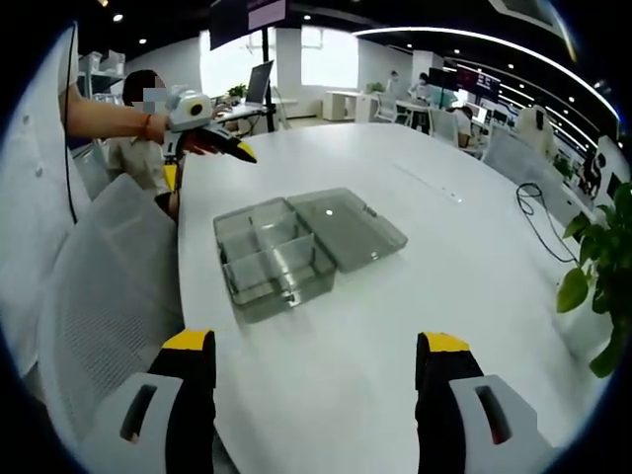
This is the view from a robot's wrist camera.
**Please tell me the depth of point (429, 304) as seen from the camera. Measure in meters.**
0.230 meters.

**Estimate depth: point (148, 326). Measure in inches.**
6.9 inches.

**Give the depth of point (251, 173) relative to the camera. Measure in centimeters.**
49.9 centimeters.

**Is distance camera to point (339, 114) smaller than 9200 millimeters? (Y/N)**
Y.

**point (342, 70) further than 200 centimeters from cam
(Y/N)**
Y.

